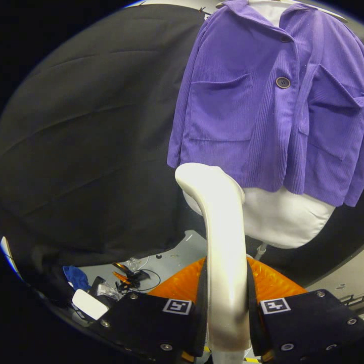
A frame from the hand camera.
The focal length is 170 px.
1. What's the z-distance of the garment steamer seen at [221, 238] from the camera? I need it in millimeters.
113 millimeters
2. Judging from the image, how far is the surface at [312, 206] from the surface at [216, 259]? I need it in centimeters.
20.6 centimeters
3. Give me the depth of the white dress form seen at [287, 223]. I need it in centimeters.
23.6 centimeters
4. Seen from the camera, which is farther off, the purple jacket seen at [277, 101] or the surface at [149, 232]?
the surface at [149, 232]
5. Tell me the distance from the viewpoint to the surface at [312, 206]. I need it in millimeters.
200 millimeters
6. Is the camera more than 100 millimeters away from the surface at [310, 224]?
yes
